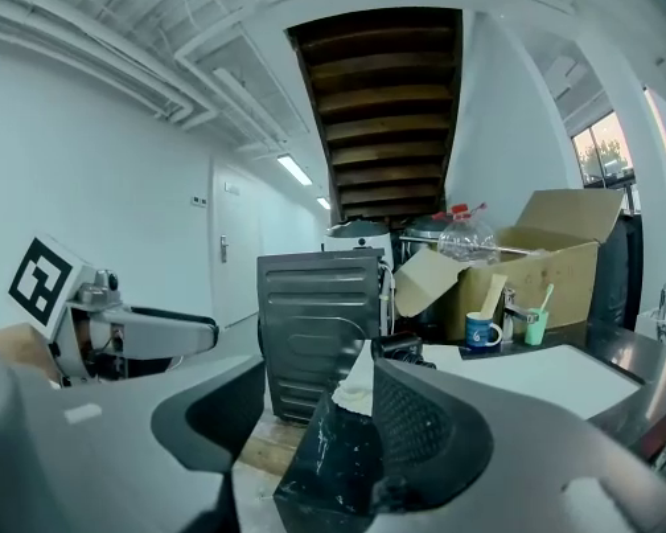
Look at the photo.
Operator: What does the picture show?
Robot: A gripper's two dark-padded jaws are in front of a cluttered indoor space with a dark ribbed metal panel, an open cardboard box, a table with cups, and the underside of a wooden staircase above.
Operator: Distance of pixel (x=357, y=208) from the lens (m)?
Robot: 2.52
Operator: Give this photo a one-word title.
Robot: Workshop
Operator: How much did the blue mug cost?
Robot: The photo doesn't show what the mug cost, so I can't tell.
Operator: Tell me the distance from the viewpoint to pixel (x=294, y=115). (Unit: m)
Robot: 1.95
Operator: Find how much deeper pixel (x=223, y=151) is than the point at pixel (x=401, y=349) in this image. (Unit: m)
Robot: 1.69
